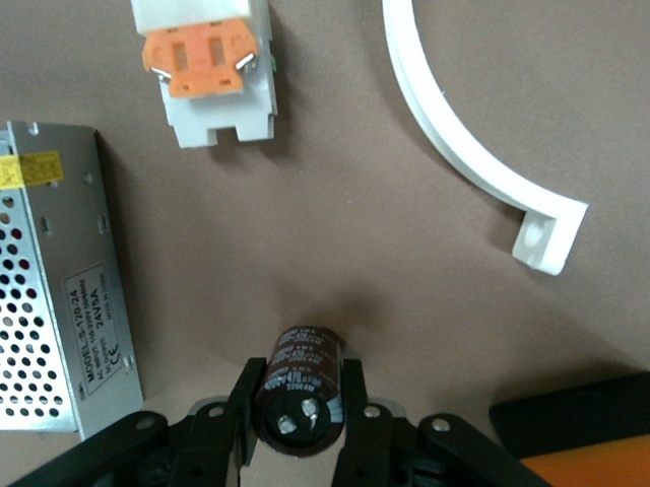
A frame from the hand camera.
the capacitor depth: 124mm
required jaw opening for the capacitor: 25mm
physical length of the capacitor: 48mm
